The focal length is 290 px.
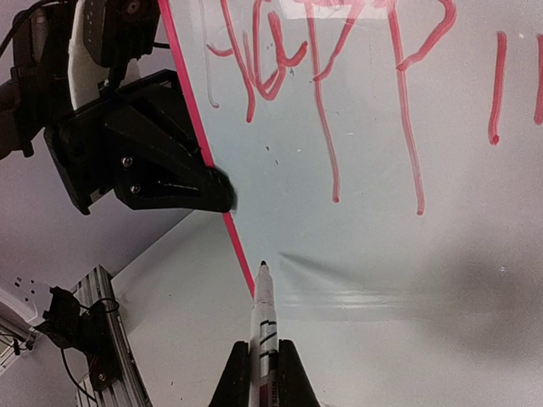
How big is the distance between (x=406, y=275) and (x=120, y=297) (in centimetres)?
60.7

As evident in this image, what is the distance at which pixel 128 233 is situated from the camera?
2.042 feet

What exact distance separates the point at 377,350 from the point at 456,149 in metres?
0.126

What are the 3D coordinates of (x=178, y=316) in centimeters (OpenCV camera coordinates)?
(-15.1, 19.8, 47.3)

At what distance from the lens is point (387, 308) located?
126 mm

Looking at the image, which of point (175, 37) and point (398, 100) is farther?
point (175, 37)

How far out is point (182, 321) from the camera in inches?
18.22

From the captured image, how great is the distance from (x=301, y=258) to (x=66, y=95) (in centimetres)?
20.7

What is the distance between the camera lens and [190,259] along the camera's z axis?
562mm

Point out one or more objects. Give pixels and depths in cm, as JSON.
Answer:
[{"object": "marker", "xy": [262, 309], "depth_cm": 12.1}]

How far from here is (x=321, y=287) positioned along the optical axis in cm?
14.4

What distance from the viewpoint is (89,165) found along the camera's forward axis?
5.83 inches

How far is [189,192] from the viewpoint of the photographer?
0.517ft

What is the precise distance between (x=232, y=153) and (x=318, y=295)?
8.6 centimetres

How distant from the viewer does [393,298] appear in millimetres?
121

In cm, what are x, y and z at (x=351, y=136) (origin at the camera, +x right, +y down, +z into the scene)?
(3.0, -2.3, 9.4)

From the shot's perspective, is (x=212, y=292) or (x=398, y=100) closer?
(x=398, y=100)

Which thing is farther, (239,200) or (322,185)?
(239,200)
